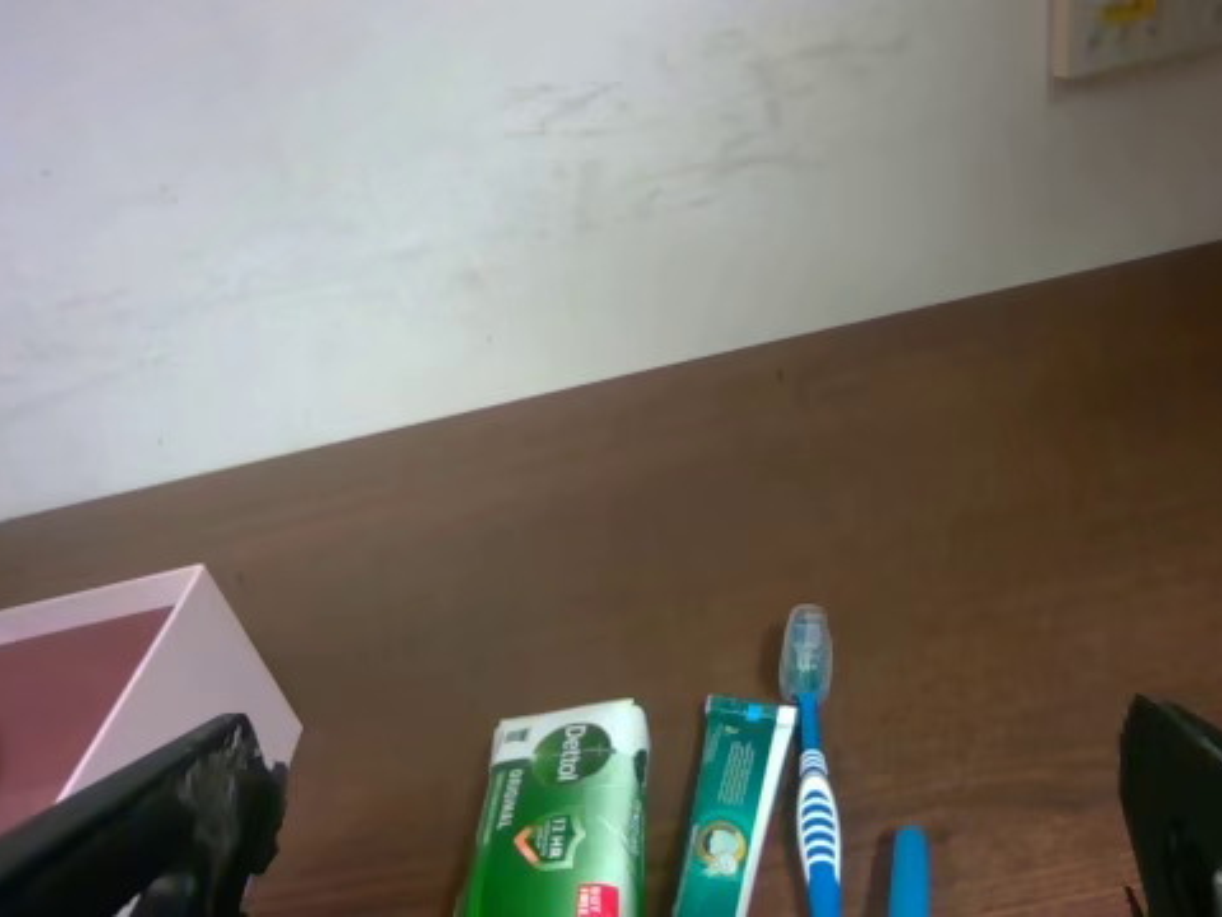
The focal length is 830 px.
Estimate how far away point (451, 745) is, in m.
0.336
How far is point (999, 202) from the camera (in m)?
0.597
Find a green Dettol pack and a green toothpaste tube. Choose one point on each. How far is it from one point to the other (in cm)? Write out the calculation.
Green Dettol pack: pixel (561, 818), depth: about 25.6 cm
Green toothpaste tube: pixel (744, 747), depth: about 29.0 cm
Gap in the image plane: about 6.1 cm
Depth gap = 29.0 - 25.6 = 3.4 cm
Total distance = sqrt(gap in the image plane^2 + depth gap^2) = sqrt(6.1^2 + 3.4^2) = 7.0 cm
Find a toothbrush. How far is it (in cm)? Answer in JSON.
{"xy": [805, 653], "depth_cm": 31.1}
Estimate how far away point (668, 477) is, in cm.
48.6
